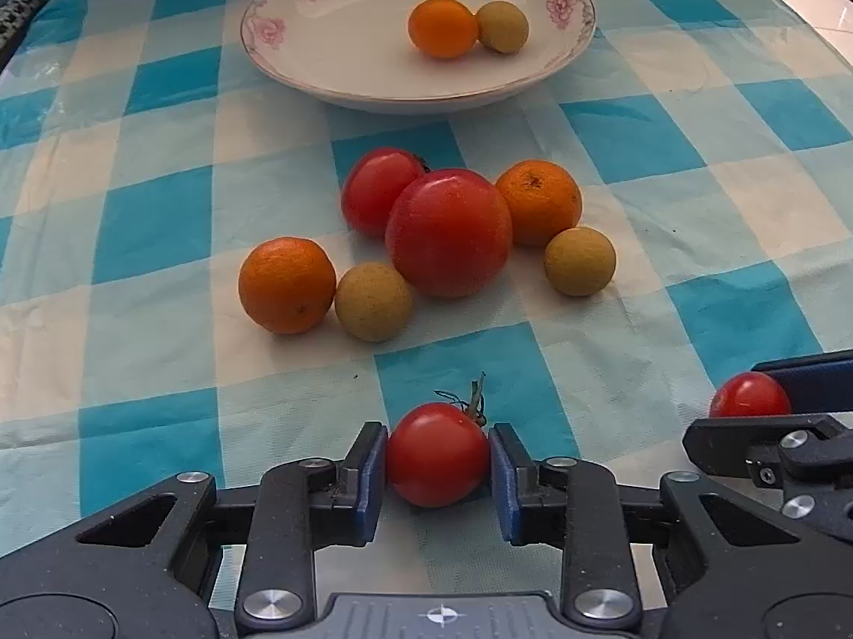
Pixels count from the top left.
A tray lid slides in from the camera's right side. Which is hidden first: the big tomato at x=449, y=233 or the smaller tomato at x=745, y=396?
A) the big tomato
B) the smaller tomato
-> B
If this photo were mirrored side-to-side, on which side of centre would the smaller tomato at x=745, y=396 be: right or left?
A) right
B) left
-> B
